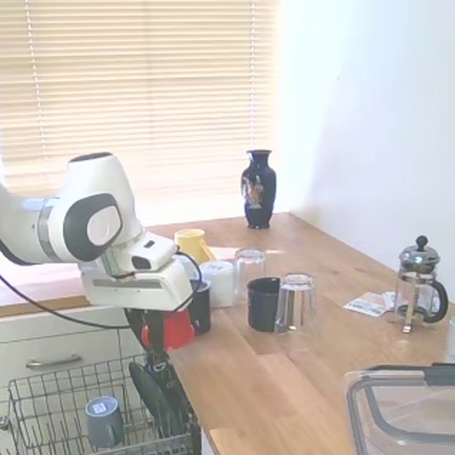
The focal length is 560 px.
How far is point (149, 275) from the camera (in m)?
0.856
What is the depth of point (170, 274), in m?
0.840
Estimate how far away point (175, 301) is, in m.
0.863
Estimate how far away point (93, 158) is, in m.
0.787
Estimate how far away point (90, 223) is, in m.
0.750
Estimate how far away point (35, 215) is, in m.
0.769
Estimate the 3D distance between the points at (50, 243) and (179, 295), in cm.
21.1
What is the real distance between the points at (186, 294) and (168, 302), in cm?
3.3
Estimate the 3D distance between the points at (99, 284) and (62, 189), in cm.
20.6
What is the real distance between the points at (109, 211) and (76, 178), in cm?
6.5
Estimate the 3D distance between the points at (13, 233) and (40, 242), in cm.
5.1
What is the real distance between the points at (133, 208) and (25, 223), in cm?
16.5
